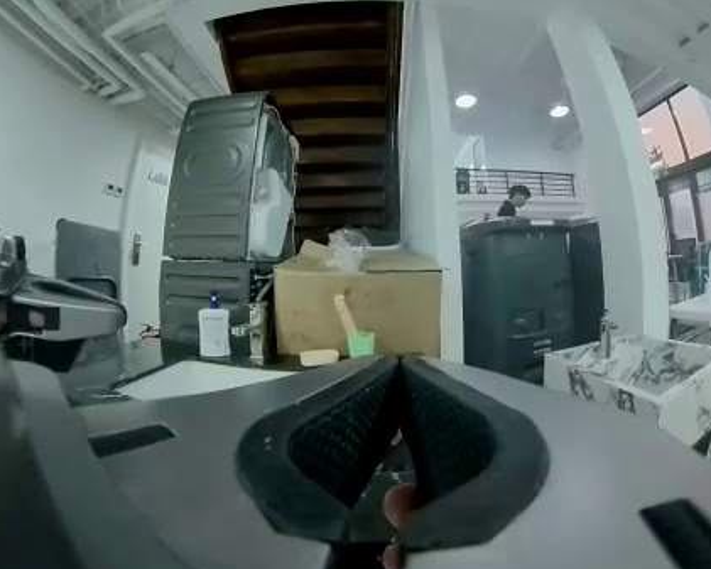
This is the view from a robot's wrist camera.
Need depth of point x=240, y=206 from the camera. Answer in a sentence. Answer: It's 1.088 metres away.
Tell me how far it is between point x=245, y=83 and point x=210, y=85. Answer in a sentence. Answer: It comes to 0.613 metres.
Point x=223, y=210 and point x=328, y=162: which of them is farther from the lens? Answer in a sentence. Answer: Point x=328, y=162 is further.
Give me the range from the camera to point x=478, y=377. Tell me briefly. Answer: Roughly 0.092 metres from the viewpoint.
